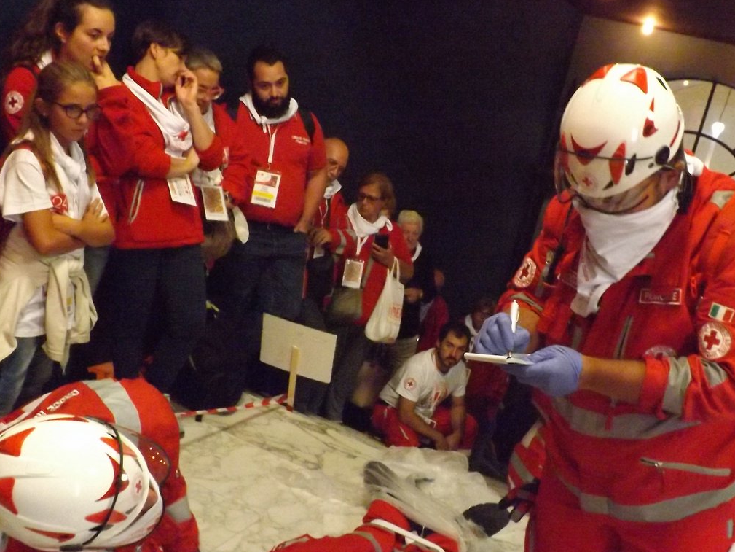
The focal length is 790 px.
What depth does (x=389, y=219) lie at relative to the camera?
12.2ft

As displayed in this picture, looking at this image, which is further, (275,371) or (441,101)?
(441,101)

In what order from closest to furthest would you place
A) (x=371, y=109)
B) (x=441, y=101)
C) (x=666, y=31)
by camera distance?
1. (x=371, y=109)
2. (x=441, y=101)
3. (x=666, y=31)

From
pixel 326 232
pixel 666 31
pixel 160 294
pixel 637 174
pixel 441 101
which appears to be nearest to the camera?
pixel 637 174

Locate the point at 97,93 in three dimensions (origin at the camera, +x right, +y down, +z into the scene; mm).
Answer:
(-775, -521, 2309)

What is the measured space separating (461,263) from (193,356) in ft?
11.5

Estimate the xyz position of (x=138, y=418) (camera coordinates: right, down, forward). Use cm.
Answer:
(-47, 29, 163)

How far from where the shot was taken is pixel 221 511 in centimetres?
256

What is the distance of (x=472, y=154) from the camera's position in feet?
19.6

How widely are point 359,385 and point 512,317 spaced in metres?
2.21

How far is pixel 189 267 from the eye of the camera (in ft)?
9.52

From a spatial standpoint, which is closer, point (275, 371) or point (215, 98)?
point (215, 98)

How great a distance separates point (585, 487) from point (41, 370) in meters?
1.65

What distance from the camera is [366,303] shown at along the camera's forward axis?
143 inches

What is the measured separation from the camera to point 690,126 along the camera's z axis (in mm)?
6633

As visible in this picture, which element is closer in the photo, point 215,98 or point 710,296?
point 710,296

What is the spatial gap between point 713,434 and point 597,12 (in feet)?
19.9

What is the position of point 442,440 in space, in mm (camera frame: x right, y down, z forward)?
(340, 742, 3537)

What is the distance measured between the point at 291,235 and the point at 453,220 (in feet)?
9.53

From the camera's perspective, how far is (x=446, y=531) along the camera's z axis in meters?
2.40

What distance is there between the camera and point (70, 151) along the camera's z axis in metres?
2.28

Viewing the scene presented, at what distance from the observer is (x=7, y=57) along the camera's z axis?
240 cm

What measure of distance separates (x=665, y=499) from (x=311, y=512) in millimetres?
1477
